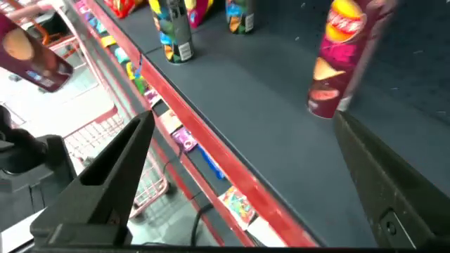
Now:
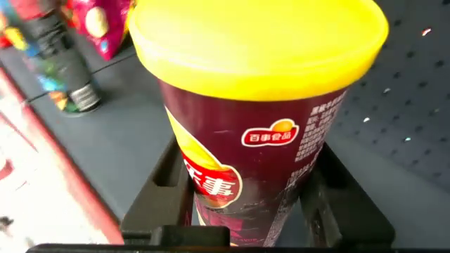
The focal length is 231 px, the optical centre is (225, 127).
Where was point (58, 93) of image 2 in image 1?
[168, 47]
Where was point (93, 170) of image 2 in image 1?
[193, 98]
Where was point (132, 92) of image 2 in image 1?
[215, 51]
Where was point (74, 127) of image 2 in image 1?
[177, 72]
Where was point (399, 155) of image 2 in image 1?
[431, 106]
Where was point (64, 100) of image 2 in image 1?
[171, 53]
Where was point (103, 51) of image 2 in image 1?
[192, 21]
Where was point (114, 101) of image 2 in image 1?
[202, 57]
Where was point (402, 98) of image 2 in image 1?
[438, 54]
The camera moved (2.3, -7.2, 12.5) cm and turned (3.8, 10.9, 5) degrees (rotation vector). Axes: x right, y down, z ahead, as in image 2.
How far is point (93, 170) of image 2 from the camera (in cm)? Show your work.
Same point in image 1: (193, 98)
Lens distortion: small
Without the rotation = (193, 98) rotated by (-3.8, -10.9, -5) degrees = (145, 117)
Parallax in y = 117 − 170 = -53 px
Pixels from centre = 117 − 127 = -10 px
Depth = (focal length × move down − pixels from centre × move ahead) ÷ parallax = (231 × (-7.2) − (-10) × 12.5) ÷ (-53) = (-1663.2 − (-125)) ÷ (-53) = -1538.2 ÷ (-53) = 29.0 cm
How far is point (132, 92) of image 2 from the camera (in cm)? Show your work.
Same point in image 1: (215, 51)
Lens distortion: small
Without the rotation = (215, 51) rotated by (-3.8, -10.9, -5) degrees = (165, 69)
Parallax in x = 165 − 132 = 33 px
Pixels from centre = 165 − 225 = -60 px
Depth = (focal length × move right − pixels from centre × move ahead) ÷ parallax = (231 × 2.3 − (-60) × 12.5) ÷ 33 = (531.3 − (-750)) ÷ 33 = 1281.3 ÷ 33 = 38.8 cm
